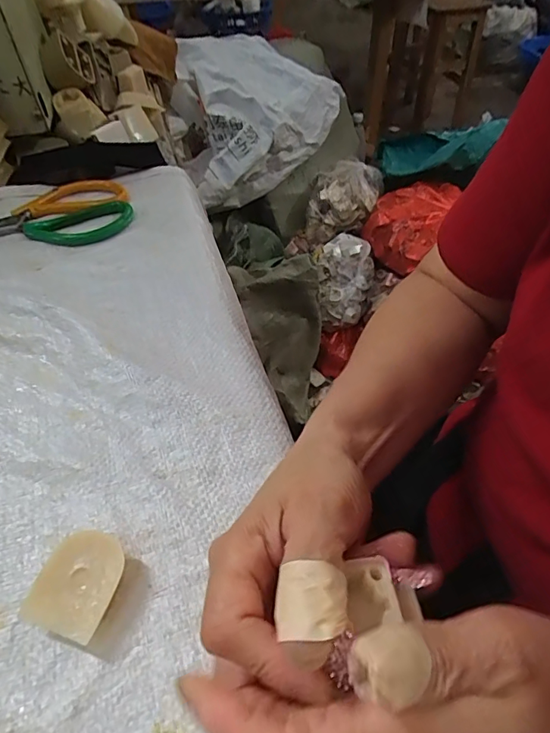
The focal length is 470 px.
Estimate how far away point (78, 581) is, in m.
0.230
